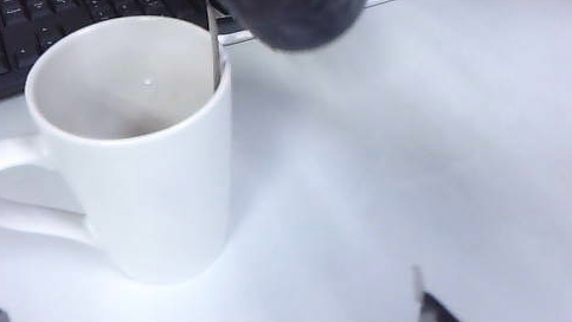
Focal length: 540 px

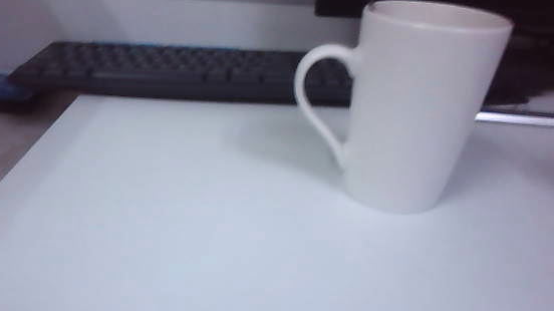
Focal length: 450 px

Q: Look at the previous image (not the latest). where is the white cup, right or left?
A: left
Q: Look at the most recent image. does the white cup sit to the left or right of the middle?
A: right
